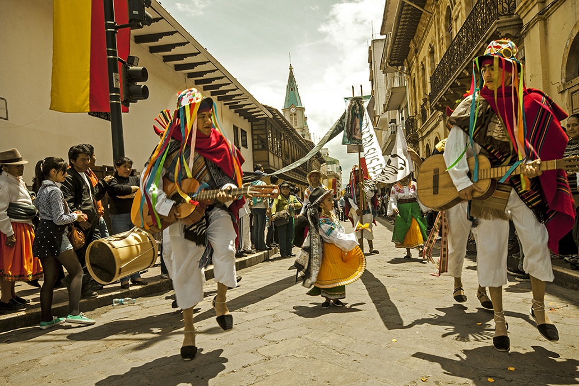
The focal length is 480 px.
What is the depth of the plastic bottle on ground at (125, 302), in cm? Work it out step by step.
Opposite edges: (111, 303), (135, 300)
True span ≈ 31.3 cm
Apparent span = √((135 - 111)² + (303 - 300)²) = 24 px
Distance = focal length · true span / apparent span = 480 · 31.3 / 24 = 626.0 cm
